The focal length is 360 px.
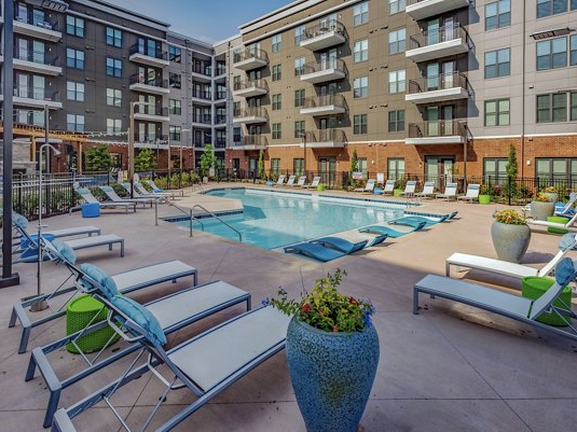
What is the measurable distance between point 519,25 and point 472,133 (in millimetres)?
6513

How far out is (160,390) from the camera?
3393 millimetres

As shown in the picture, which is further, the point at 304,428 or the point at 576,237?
the point at 576,237

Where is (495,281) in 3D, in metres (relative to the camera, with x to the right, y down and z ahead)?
(3.78, 1.20, 6.53)

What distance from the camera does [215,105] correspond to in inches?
1870

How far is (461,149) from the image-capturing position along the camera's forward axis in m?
23.7

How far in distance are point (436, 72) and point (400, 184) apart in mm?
7925

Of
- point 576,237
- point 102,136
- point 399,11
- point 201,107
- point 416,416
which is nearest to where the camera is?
point 416,416

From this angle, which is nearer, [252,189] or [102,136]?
[252,189]

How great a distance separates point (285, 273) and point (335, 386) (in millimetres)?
4525

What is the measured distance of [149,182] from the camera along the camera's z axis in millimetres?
21676

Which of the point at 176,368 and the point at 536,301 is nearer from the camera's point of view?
the point at 176,368

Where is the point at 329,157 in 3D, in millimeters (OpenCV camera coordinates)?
(3585, -5068, 31604)

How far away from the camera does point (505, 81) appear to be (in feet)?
71.3

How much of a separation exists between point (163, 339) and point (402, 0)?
30262 mm

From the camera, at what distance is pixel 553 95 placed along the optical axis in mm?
20157

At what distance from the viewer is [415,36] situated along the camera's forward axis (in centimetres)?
2486

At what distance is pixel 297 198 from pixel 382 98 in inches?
418

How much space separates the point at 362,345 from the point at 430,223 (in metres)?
12.6

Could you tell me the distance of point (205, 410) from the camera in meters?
3.10

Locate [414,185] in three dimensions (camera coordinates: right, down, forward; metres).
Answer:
(8.19, -1.96, 23.38)

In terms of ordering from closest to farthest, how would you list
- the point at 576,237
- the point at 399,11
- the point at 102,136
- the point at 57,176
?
the point at 576,237 → the point at 57,176 → the point at 399,11 → the point at 102,136

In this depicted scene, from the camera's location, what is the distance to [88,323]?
4088 mm
